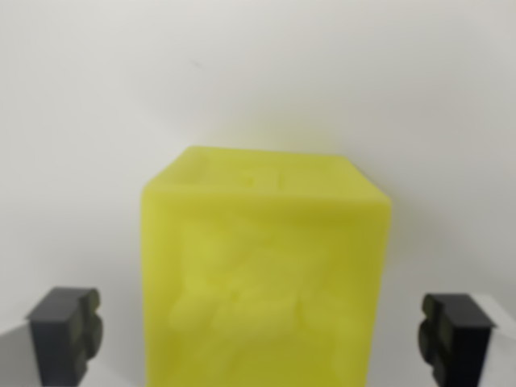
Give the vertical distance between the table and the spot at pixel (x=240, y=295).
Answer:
5.2 cm.
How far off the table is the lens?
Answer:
13.9 cm.
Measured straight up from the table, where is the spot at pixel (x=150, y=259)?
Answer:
5.2 cm.
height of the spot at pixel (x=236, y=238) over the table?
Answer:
5.2 cm.
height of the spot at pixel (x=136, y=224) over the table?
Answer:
0.0 cm.
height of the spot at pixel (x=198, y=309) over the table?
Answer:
5.2 cm.
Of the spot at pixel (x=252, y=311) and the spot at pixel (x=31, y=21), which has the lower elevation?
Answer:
The spot at pixel (x=31, y=21).
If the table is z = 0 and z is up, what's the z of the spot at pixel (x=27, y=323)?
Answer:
6.3 cm.
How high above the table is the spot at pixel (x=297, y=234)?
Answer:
5.2 cm.
